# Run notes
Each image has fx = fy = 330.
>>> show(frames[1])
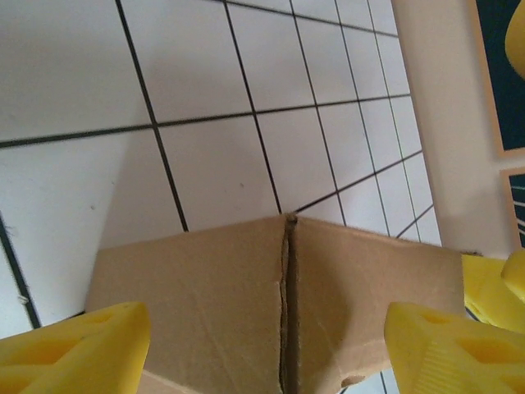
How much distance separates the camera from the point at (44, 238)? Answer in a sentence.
I'd estimate 174 millimetres.
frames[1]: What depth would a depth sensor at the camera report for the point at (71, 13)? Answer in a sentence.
I'd say 195 millimetres.
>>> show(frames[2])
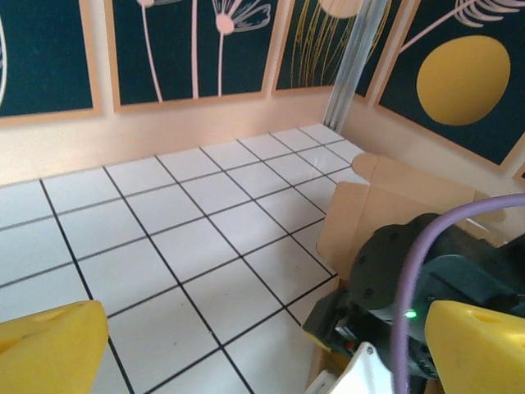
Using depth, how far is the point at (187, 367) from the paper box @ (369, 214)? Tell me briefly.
About 308 millimetres.
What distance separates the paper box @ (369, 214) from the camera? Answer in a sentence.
It's roughly 466 millimetres from the lens.
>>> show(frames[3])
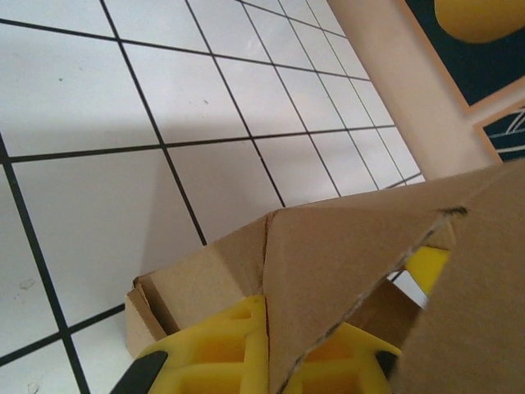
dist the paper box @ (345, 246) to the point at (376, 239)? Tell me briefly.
About 8 millimetres apart.
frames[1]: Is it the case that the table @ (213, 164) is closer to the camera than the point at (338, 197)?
yes
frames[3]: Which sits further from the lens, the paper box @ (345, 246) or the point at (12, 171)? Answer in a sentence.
The more distant is the point at (12, 171).
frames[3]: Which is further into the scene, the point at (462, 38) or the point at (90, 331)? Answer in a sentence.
The point at (462, 38) is further away.
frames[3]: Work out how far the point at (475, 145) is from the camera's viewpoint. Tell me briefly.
563 millimetres from the camera.
